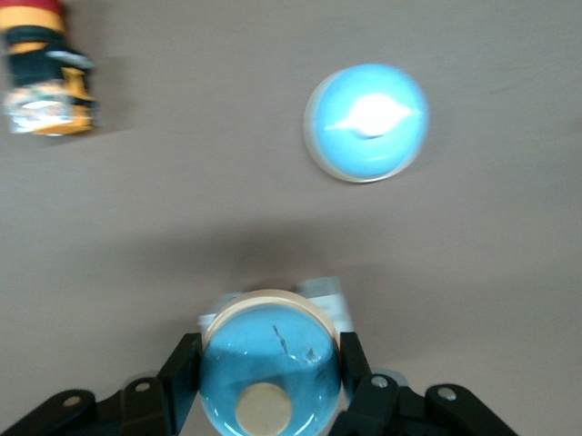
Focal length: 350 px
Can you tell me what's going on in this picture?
A black gripper holds a shiny blue rounded object with a cream rim above a grey surface, where another round blue object sits and a red, yellow and black item is partly visible in the top left corner.
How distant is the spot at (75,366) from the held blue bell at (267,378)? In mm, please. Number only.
184
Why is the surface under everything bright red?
The surface isn't red; it's a plain grey.
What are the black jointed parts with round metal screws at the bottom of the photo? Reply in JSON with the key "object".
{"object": "gripper fingers"}
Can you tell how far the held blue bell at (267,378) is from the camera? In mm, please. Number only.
125
